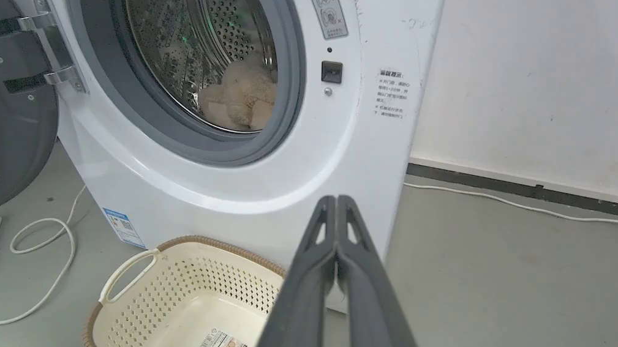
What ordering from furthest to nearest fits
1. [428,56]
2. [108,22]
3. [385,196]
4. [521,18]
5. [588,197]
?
[588,197] > [521,18] > [108,22] > [385,196] > [428,56]

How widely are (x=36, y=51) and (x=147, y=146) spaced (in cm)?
18.7

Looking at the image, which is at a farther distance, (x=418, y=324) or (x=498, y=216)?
(x=498, y=216)

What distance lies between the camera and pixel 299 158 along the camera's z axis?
0.43 m

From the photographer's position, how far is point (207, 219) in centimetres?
55.7

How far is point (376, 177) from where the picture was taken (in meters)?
0.38

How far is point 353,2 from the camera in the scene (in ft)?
0.97

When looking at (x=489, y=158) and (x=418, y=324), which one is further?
(x=489, y=158)

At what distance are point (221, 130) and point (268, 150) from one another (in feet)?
0.54

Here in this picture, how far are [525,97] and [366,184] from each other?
58.8 centimetres

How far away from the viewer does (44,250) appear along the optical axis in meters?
0.79

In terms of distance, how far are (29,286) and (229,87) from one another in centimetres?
65.6

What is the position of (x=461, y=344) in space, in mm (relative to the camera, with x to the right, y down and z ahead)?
(305, 342, 545)

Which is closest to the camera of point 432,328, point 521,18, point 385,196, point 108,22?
point 385,196

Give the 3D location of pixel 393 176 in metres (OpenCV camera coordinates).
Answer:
(0.104, 0.003, 0.369)

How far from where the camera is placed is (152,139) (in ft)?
1.73

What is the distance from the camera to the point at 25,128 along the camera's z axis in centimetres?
48.5

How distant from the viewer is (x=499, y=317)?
22.88 inches

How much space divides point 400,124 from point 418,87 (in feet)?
0.14

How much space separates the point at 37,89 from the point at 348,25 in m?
0.46

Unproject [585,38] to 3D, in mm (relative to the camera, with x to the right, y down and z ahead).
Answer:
(585, -288, 617)

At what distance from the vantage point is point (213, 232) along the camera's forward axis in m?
0.57

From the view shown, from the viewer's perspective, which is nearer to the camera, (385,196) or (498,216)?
(385,196)
